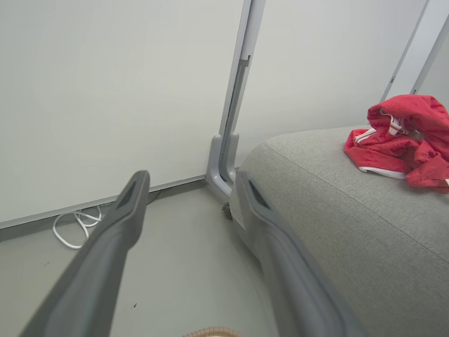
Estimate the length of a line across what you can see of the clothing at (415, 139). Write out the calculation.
Real size: about 15.3 cm
Edge pixels: (403, 179), (429, 96)
Size in pixels = sqrt((429 - 403)^2 + (179 - 96)^2) = 87 px
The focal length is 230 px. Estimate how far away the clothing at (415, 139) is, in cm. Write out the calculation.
Distance from the camera = focal length * real size / size in pixels = 230 * 15.3 / 87 = 40.4 cm
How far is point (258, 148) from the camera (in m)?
0.56
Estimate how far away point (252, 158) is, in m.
0.56
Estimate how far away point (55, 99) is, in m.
0.49
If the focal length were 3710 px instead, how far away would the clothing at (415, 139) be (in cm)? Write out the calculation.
Distance from the camera = focal length * real size / size in pixels = 3710 * 15.3 / 87 = 652.4 cm
